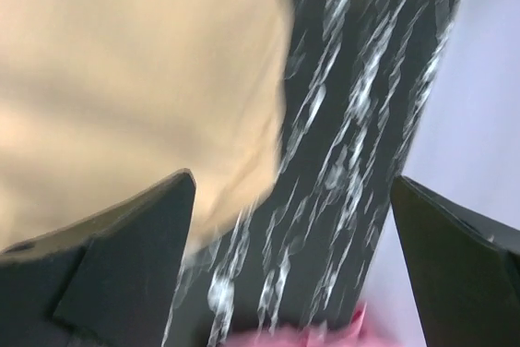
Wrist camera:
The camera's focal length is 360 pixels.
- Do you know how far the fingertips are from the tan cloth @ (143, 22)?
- about 6.7 in
